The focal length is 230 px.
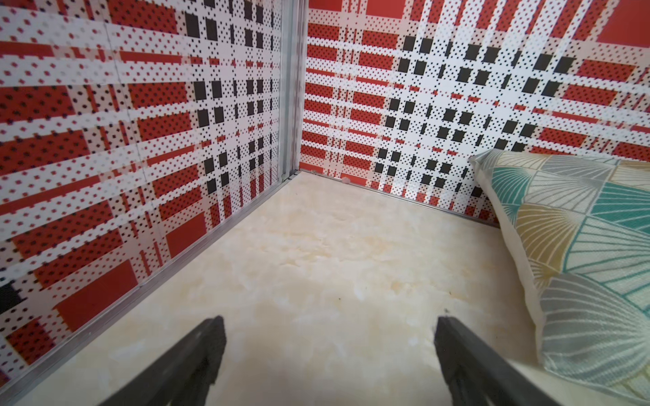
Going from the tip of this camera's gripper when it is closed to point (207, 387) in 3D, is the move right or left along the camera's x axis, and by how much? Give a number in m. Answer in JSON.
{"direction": "left", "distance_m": 0.046}

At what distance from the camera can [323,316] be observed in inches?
9.57

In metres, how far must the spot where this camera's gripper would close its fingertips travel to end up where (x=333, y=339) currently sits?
0.150

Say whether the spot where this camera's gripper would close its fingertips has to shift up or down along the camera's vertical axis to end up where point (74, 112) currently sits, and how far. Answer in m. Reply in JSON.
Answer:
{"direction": "up", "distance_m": 0.120}

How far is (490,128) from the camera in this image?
441mm

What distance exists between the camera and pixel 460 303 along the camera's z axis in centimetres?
28.0

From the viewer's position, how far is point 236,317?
229mm

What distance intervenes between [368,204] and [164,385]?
41.2 cm

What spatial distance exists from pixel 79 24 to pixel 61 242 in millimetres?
173

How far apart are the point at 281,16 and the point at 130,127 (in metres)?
0.336

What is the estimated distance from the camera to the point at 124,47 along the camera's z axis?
8.41 inches

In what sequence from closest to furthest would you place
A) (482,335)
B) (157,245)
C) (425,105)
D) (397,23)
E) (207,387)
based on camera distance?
(207,387)
(482,335)
(157,245)
(397,23)
(425,105)

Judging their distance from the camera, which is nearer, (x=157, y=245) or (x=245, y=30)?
(x=157, y=245)

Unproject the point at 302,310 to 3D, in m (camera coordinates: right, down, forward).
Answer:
(-0.028, 0.111, 0.246)

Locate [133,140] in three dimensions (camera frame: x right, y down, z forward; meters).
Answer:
(-0.207, -0.059, 0.241)

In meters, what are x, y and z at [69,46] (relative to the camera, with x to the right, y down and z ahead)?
(-0.203, -0.114, 0.179)

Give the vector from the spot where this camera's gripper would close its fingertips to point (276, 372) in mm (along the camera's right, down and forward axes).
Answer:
(-44, 86, 99)

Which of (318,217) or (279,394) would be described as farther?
(318,217)

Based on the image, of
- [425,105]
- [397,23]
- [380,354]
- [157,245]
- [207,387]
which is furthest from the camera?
[425,105]

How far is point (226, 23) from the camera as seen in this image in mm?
316

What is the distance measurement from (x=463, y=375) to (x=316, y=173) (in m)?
0.529

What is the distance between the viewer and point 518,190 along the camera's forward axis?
12.75 inches

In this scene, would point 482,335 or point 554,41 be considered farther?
point 554,41

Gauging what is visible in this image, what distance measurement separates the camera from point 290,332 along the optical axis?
0.225 meters

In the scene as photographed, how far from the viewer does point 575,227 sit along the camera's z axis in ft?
0.743

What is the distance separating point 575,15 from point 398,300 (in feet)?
1.563

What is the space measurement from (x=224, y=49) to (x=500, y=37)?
1.443ft
